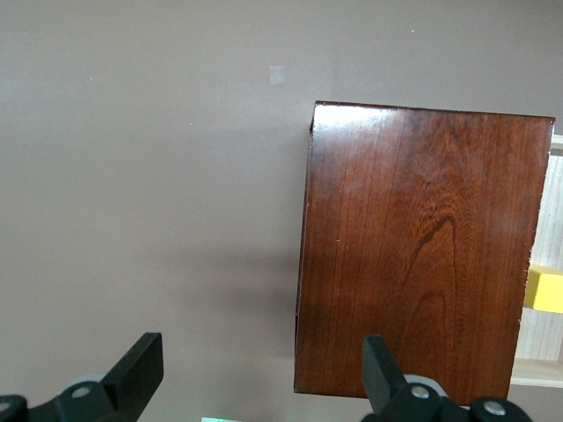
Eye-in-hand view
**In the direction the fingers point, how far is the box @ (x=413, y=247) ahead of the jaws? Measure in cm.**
Around 21.8 cm.

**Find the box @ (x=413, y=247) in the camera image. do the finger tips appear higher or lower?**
Lower.

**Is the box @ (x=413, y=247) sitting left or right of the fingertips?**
Right.

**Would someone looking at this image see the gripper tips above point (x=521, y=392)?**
Yes.

